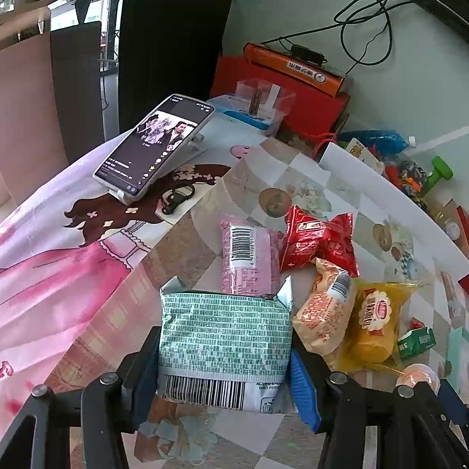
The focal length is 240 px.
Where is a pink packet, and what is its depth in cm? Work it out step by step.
Position in the image: (249, 248)
Edge pixels: (222, 256), (278, 255)
Span in pixels = √((278 − 222)² + (256 − 255)²) = 56 px
Actual span ≈ 4.7 cm
Depth = focal length × actual span ÷ span in pixels = 240 × 4.7 ÷ 56 = 20.1 cm
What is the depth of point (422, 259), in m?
0.302
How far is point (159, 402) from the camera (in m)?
0.160
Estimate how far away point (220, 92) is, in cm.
48.1
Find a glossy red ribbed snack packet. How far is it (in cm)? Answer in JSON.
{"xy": [311, 237], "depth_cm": 21.5}
